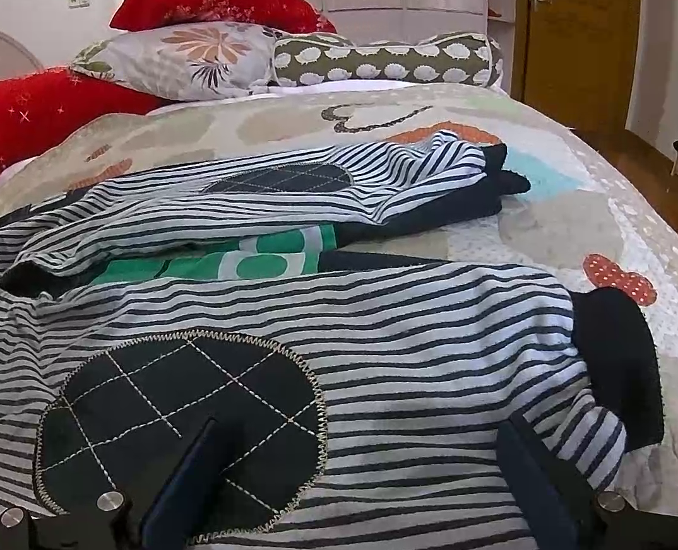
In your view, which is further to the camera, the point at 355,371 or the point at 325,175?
the point at 325,175

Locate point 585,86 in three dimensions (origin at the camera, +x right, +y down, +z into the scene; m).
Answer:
(1.683, -1.383, 2.085)

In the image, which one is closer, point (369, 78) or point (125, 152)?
point (125, 152)

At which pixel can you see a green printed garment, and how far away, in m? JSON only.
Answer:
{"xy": [252, 258], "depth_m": 0.176}

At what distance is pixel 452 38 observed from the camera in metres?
0.554

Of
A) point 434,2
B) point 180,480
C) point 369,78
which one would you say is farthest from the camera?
point 434,2

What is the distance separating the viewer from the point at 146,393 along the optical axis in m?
0.118

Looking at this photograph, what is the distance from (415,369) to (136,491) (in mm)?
88

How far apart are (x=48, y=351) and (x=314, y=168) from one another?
0.205 metres

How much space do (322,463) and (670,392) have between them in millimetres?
133

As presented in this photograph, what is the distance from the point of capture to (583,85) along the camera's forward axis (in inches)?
82.17

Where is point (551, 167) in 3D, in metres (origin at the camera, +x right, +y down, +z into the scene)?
(0.161, -0.087, 0.260)

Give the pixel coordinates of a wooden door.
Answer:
(574, 0)

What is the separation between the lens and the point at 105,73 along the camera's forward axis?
1.975 feet

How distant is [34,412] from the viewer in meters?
0.110

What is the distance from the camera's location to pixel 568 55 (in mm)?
1993

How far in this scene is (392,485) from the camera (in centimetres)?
9.1

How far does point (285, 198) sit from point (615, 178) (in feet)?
0.924

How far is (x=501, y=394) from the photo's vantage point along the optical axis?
0.354 ft
